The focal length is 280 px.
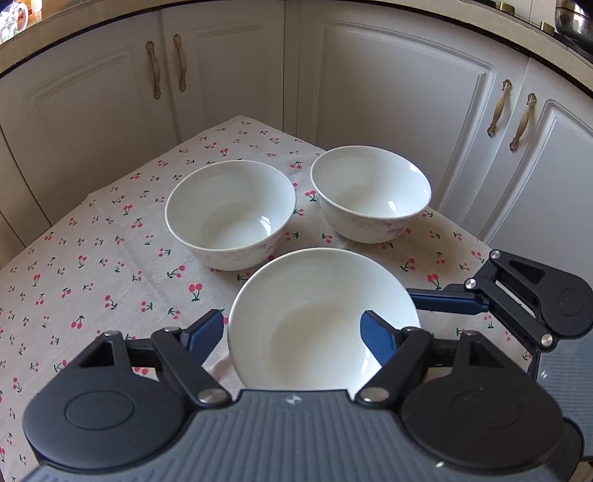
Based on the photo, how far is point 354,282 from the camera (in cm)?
17.7

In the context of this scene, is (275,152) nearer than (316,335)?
No

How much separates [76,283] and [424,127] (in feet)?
2.370

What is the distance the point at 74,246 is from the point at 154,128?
1.345 feet

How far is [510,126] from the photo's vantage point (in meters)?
0.402

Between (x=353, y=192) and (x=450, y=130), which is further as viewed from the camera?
(x=450, y=130)

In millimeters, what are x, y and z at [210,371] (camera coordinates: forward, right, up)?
(176, -58, -86)

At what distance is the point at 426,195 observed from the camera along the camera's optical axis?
221mm

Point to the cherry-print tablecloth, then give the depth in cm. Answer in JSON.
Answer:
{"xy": [93, 267], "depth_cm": 23.2}

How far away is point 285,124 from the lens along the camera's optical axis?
0.879 m

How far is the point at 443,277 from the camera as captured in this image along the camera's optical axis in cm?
23.2

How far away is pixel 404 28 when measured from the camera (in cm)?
42.8

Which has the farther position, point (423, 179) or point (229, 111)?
point (229, 111)

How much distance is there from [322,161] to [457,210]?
548mm

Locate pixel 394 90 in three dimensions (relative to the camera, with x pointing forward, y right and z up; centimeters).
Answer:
(55.9, 24.4, 38.6)

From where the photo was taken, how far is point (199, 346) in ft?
0.373

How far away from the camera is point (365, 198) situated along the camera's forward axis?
0.293 m

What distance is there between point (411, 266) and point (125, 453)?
9.92 inches
